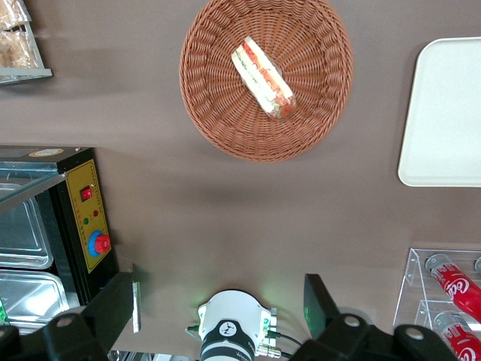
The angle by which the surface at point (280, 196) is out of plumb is 90°.
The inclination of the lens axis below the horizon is 68°.
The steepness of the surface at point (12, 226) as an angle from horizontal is 1°.
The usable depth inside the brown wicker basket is 47 mm.
